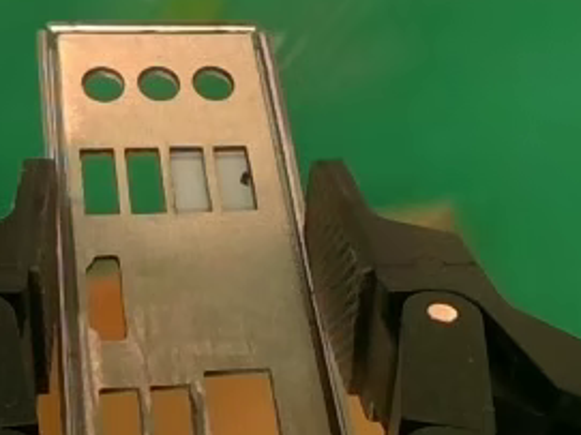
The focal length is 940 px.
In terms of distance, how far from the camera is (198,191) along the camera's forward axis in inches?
6.85

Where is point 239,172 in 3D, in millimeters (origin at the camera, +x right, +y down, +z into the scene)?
(-10, -9, 178)

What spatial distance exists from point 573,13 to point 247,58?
34.2 centimetres

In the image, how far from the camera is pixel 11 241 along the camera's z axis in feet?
0.438

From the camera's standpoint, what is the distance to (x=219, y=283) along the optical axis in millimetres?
162

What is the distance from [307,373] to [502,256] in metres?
0.277

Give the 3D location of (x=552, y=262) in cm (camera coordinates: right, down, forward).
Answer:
(10.6, 1.8, 41.7)

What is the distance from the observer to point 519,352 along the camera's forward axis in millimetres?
124

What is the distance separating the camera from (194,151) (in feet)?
0.583

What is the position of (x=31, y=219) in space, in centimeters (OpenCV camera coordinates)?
(-4.0, 0.0, 14.1)

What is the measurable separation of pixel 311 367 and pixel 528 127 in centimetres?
32.5

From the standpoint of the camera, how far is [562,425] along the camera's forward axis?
11.8cm

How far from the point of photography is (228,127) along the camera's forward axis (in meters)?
0.181

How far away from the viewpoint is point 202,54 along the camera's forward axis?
0.622ft

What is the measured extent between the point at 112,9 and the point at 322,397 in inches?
16.22

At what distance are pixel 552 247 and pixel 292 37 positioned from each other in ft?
0.564

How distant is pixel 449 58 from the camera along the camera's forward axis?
484 mm

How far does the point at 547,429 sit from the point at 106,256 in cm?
7.7
